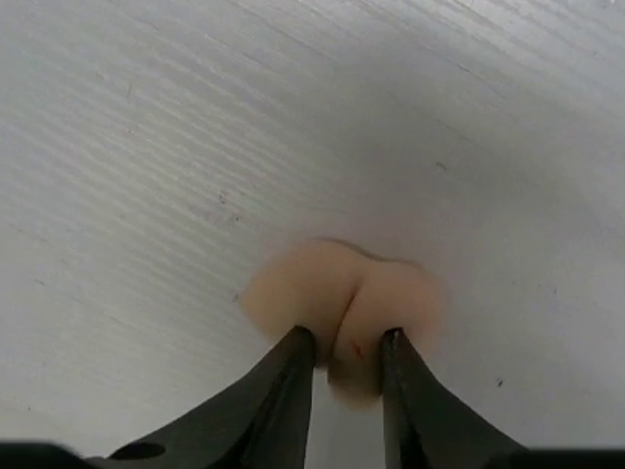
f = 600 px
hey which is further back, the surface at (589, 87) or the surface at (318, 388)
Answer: surface at (318, 388)
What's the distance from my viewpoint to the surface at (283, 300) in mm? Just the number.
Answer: 165
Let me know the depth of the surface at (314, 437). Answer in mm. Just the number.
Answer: 186
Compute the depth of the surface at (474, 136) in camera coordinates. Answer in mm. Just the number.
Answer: 151
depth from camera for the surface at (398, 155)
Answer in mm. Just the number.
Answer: 155
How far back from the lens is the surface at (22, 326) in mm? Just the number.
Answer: 184
